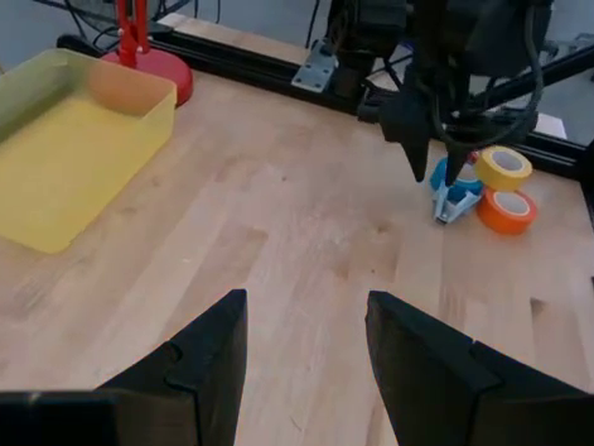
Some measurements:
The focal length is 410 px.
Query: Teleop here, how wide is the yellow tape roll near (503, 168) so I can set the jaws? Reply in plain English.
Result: The width across the yellow tape roll near (503, 168) works out to 56 mm.
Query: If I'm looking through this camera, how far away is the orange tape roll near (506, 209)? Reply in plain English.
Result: The orange tape roll near (506, 209) has a depth from the camera of 483 mm.
